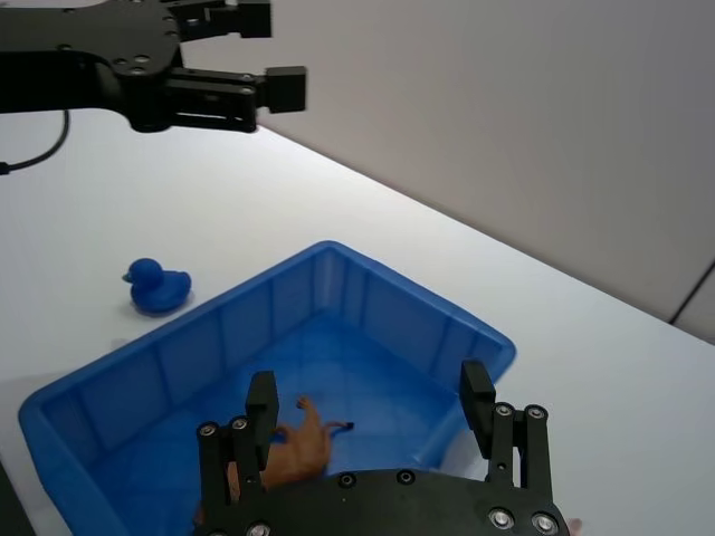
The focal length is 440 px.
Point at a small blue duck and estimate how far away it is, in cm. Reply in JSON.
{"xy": [158, 287], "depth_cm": 37.9}
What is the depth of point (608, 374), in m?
0.384
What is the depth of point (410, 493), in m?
0.107
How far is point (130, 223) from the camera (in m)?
0.495
